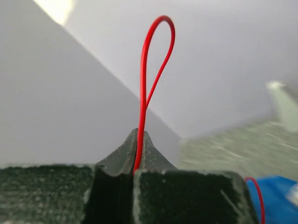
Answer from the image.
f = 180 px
[request] How far apart are the point at [61, 39] and the point at [167, 139] in real space, point to point (cm)? Just the number.
[reply] 72
[request] From where this photo was taken, how far away is the point at [253, 100] (cm)? Just the number.
[reply] 78
[request] The point at [113, 122] farther than the point at [219, 34] by (cm)? Just the number.
[reply] 18
[request] What distance is the point at [205, 16] from the camera at (cm)? Just the number.
[reply] 62
